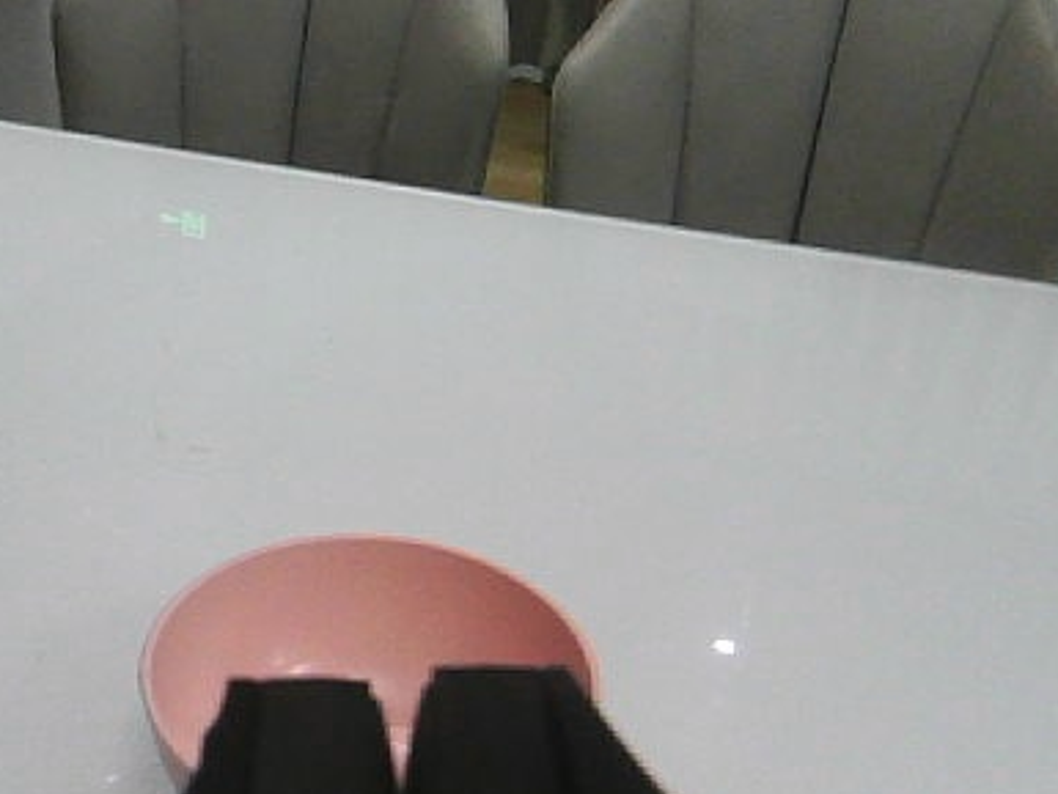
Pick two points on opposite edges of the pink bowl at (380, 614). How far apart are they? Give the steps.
True span ≈ 13.6 cm
Opposite edges: (140, 663), (585, 641)
Span in the image = √((585 - 140)² + (663 - 641)²) = 446 px
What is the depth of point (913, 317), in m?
0.802
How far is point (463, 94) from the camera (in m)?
1.295
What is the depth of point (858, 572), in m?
0.563
